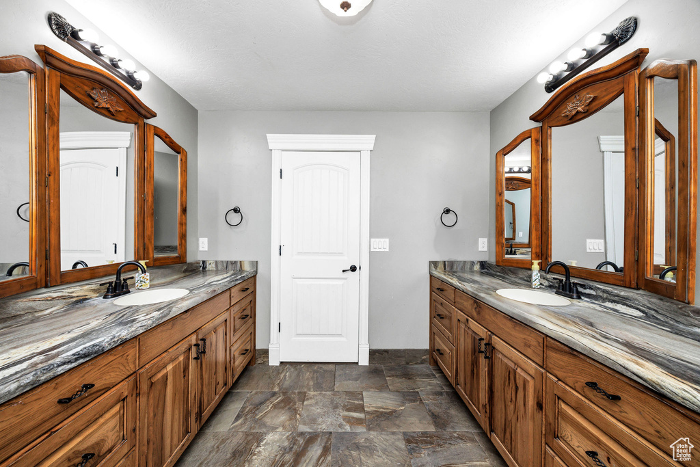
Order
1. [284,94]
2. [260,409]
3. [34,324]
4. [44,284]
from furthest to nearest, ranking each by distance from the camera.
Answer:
[284,94] > [260,409] > [44,284] > [34,324]

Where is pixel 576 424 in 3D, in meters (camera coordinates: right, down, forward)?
(0.81, 0.68, 1.00)

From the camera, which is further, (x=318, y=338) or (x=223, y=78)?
(x=318, y=338)

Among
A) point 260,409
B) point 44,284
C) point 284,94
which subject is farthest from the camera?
point 284,94

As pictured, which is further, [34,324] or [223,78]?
[223,78]

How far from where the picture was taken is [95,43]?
5.11 feet

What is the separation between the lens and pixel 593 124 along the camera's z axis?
1.63 m

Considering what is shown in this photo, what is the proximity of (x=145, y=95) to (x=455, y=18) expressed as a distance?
6.98ft

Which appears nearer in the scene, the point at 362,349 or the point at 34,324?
the point at 34,324

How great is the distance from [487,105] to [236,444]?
325 cm

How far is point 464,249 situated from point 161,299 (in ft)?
8.18

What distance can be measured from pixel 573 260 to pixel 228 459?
2.36 metres

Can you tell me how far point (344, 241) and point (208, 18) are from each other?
1.84 m

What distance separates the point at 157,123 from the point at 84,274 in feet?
4.08

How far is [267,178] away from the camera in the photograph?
2701 millimetres

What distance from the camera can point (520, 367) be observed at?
52.7 inches

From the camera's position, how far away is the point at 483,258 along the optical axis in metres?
2.75

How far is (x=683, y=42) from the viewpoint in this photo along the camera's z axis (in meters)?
1.19

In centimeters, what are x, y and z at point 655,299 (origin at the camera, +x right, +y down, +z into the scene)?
(137, 30, 126)

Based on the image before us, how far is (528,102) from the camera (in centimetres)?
218

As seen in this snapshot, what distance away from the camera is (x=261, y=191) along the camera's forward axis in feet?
8.87

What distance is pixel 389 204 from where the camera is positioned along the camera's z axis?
2719mm

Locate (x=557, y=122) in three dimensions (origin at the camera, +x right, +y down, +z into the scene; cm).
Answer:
(140, -75, 189)
